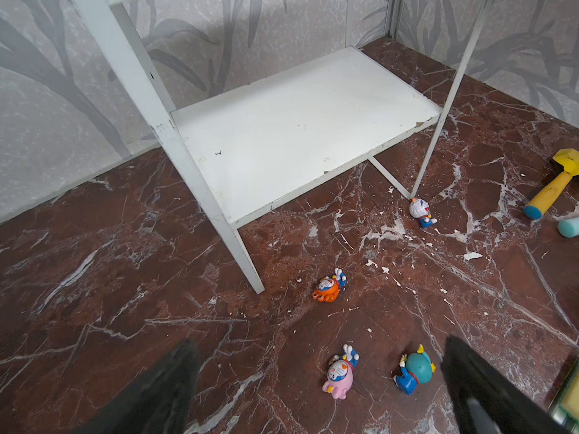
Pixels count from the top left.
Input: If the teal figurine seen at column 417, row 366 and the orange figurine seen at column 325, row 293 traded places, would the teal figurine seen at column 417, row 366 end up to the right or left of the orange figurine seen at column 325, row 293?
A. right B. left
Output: B
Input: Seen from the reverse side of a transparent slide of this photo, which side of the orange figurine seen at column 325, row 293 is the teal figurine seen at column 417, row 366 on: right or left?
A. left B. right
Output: A
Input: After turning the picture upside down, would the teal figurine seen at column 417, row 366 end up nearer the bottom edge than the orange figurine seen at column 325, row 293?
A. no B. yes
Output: A
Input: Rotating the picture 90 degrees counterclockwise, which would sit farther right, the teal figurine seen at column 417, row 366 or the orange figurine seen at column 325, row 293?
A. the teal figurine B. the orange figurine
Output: A
